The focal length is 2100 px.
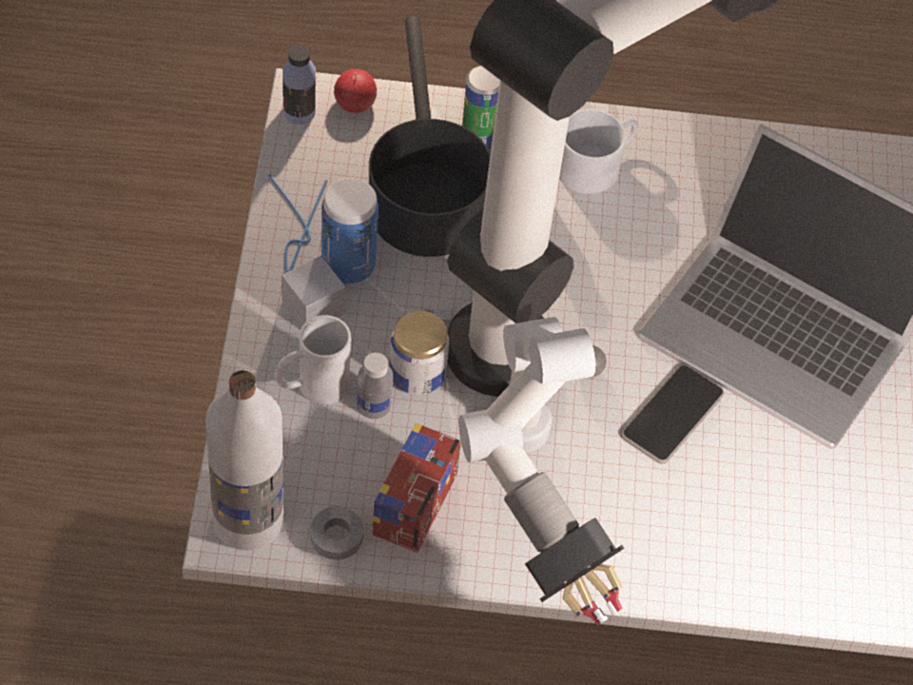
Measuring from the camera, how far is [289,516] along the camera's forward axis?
2621 mm

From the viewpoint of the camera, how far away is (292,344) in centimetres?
276.9

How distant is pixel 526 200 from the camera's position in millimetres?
2450

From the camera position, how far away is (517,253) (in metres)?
2.533

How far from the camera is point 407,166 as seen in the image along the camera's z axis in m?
2.949

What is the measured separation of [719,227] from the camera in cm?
288.7

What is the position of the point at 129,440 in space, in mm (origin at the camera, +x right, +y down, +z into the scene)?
(-536, 162, 3442)

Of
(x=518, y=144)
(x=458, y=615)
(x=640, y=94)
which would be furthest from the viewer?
(x=640, y=94)

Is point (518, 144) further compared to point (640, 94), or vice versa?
point (640, 94)

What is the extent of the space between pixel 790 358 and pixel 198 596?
3.460ft

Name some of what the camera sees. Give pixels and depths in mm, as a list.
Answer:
- block (313, 291): 2745 mm

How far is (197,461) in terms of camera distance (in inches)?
134.92

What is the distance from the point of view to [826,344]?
280.6 cm

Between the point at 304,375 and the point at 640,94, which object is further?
the point at 640,94

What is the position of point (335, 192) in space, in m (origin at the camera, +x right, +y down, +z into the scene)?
(-0.158, -0.195, 2.735)

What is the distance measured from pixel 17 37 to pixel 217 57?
37.6 cm

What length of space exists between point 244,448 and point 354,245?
1.475 ft

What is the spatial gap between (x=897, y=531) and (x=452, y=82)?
1.571m
